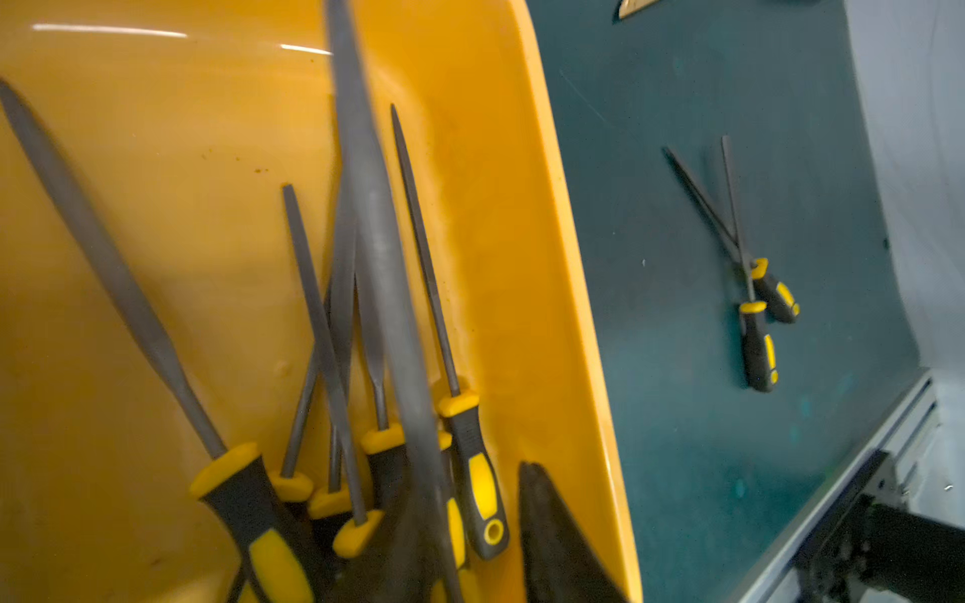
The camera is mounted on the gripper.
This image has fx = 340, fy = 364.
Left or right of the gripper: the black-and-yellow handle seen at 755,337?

right

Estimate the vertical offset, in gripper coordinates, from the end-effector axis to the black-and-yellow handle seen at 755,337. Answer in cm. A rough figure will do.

5 cm down

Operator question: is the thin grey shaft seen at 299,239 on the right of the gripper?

no

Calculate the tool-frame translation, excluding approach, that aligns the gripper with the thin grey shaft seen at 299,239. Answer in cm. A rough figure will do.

6 cm left / 5 cm up

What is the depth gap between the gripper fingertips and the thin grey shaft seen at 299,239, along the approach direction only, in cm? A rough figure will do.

around 5 cm

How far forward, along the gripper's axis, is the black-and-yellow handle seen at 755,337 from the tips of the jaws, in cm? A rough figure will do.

around 14 cm

